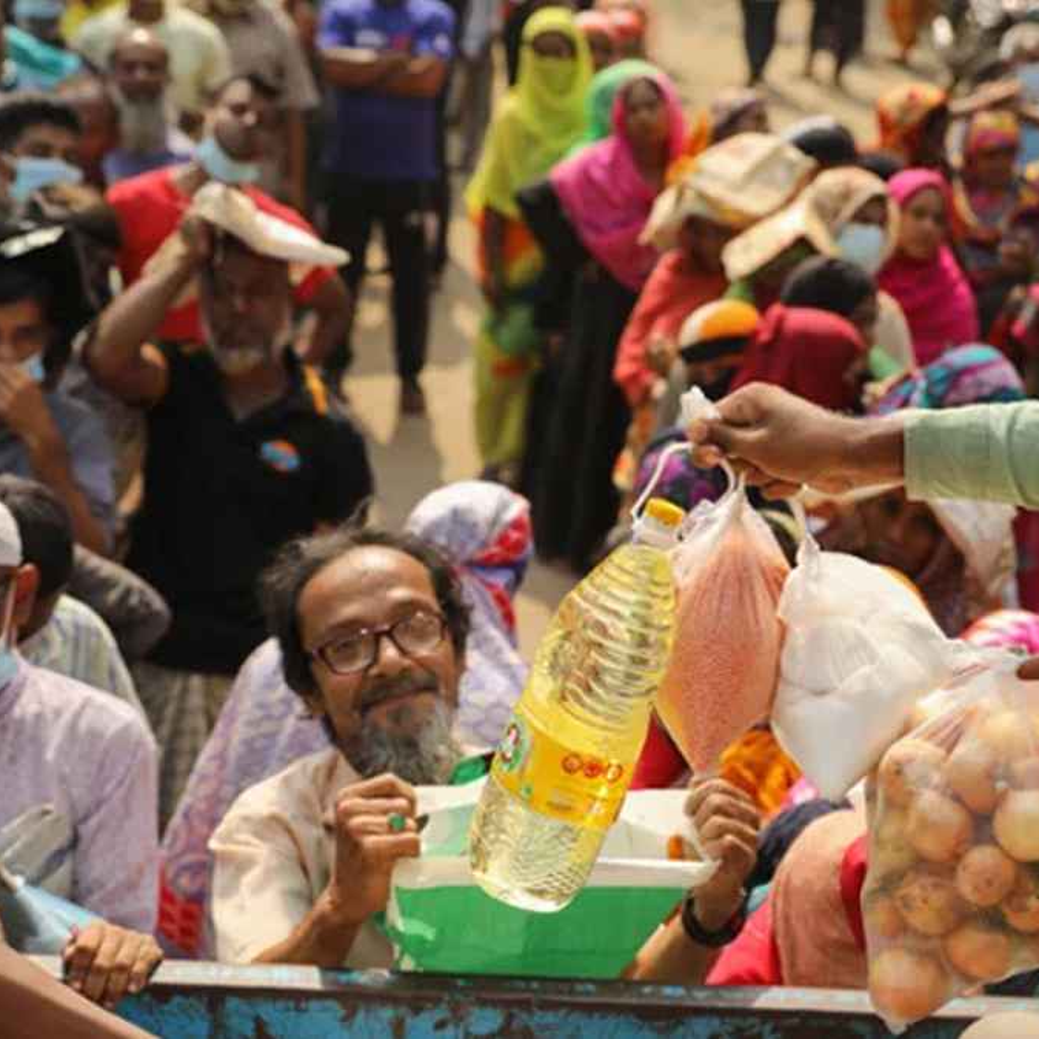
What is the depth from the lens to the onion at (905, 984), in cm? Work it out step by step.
Opposite edges: (869, 988), (952, 988)
True span across the view: about 8.5 cm
Apparent span = 952 - 869 = 83 px
Focal length: about 2260 px
Depth = focal length * true span / apparent span = 2260 * 8.5 / 83 = 231.4 cm
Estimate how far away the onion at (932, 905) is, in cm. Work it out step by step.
Opposite edges: (896, 905), (961, 905)
True span across the view: about 6.6 cm
Apparent span = 961 - 896 = 65 px
Depth = focal length * true span / apparent span = 2260 * 6.6 / 65 = 229.5 cm
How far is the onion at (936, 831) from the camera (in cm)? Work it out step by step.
Opposite edges: (936, 791), (936, 863)
True span across the view: about 7.3 cm
Apparent span = 863 - 791 = 72 px
Depth = focal length * true span / apparent span = 2260 * 7.3 / 72 = 229.1 cm
